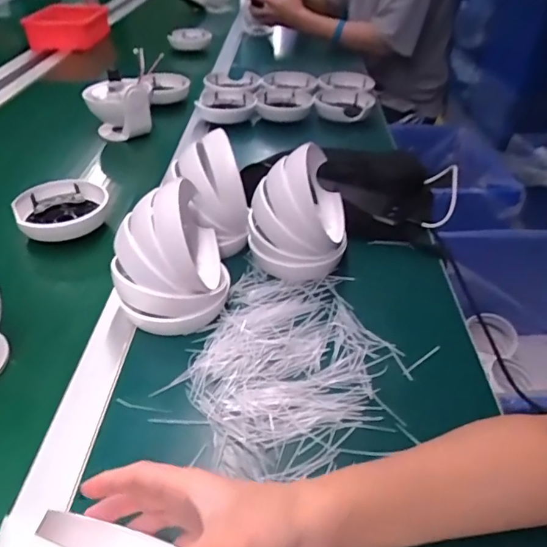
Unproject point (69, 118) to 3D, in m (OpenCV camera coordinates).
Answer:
(-0.486, -0.369, 1.147)

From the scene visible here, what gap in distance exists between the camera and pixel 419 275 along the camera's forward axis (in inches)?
23.39

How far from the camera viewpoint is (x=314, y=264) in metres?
0.546

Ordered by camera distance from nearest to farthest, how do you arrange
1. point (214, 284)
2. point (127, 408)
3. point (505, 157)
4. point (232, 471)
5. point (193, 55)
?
point (232, 471) < point (127, 408) < point (214, 284) < point (193, 55) < point (505, 157)

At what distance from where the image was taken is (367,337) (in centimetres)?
48.9

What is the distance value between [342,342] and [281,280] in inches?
4.52

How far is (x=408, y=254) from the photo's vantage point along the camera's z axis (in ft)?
2.031

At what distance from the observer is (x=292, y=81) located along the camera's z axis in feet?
3.374

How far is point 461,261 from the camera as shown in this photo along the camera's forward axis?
0.963m

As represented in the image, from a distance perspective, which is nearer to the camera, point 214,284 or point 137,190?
point 214,284

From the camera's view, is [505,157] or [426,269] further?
[505,157]

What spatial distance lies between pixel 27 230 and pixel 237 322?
0.296 metres

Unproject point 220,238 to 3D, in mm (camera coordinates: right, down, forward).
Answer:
(-62, -41, 567)

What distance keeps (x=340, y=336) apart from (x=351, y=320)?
0.097 feet

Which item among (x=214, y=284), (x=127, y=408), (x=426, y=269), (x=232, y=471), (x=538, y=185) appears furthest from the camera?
(x=538, y=185)

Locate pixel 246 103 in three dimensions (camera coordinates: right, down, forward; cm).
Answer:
(-5.4, -33.9, 96.0)

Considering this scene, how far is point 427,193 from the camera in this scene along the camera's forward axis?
2.351 feet

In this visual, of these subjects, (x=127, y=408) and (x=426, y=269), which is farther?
(x=426, y=269)

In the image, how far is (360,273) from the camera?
1.890 ft

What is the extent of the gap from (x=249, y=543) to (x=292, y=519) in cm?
3.1

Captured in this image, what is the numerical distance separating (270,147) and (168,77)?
270mm

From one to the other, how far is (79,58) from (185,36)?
0.990 feet

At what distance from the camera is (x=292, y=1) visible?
1374 millimetres
